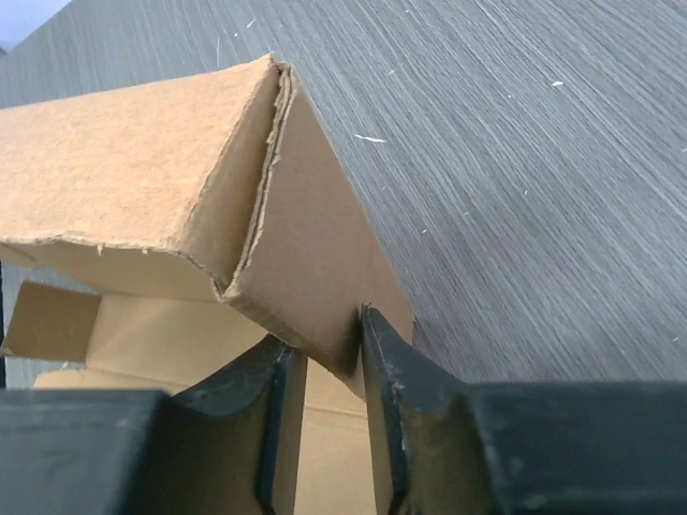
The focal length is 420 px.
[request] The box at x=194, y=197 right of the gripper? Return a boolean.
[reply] false
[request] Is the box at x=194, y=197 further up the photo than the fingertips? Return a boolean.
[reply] true
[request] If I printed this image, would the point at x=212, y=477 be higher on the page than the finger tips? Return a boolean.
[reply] false
